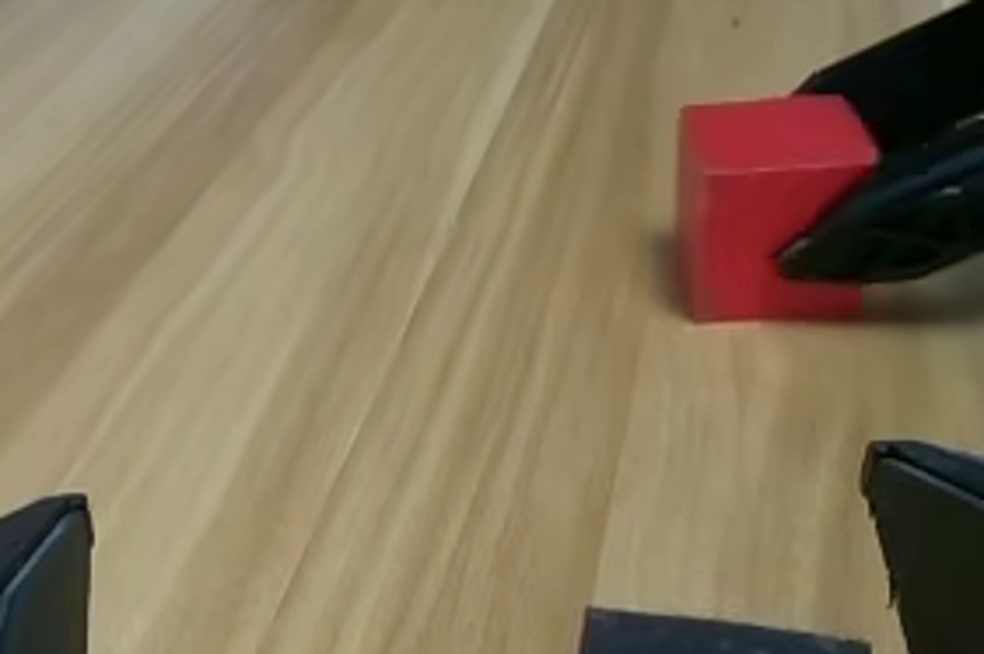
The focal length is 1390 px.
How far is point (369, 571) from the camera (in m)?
0.27
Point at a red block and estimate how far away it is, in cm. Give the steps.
Position in the image: (768, 215)
Edges: (777, 99), (777, 320)
Size in pixels = 320 - 99 = 221 px
Physical size: about 5.3 cm
Distance from the camera = focal length * physical size / size in pixels = 1390 * 5.3 / 221 = 33.3 cm
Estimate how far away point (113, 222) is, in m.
0.40
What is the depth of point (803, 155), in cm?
30.8
